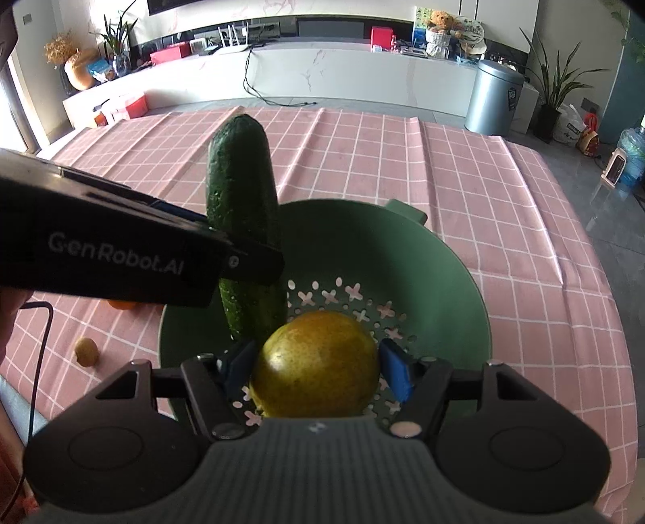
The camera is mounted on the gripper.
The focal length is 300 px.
**Is the yellow-green pear at pixel column 319, row 367 less than 80mm out from the lens?
1: No
2: Yes**
1

**Is the spot at column 520, row 107 nearer the camera than the kiwi at pixel column 86, row 351, or is it the reverse?
1: the kiwi at pixel column 86, row 351
2: the spot at column 520, row 107**
1

**From this vantage point, how far off is the spot at column 294, row 77?
1: 2437mm
2: 1444mm
3: 4112mm
4: 6939mm**
2

**Looking at this photo, what's the depth of the white counter at pixel column 343, row 77?
1: 1406mm
2: 2132mm
3: 927mm**
1

**What distance separates the spot at column 413, row 302 from the camera?
1: 403mm
2: 224mm
3: 125mm**
2

**For this image, is the spot at column 314, row 383 less than 40mm away from the camera?
1: No
2: Yes**
1

